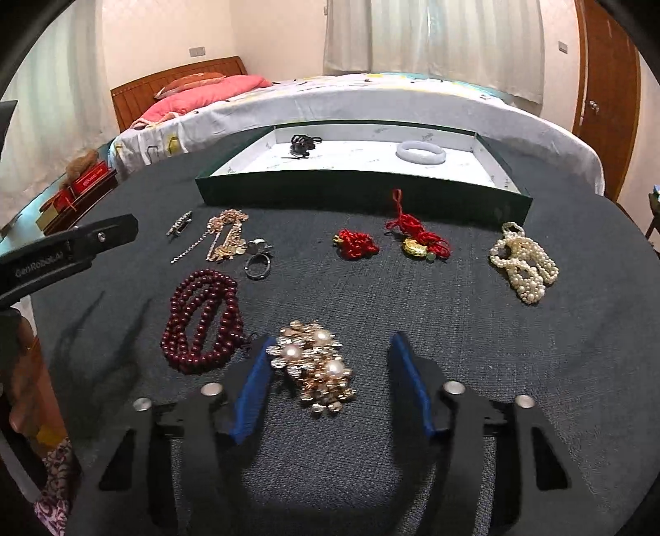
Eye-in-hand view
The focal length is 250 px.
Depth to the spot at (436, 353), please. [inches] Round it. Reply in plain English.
I'd estimate 5 inches.
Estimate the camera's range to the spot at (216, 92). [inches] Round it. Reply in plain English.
The camera is 40 inches from the spot at (216, 92).
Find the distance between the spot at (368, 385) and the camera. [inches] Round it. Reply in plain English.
About 4 inches.
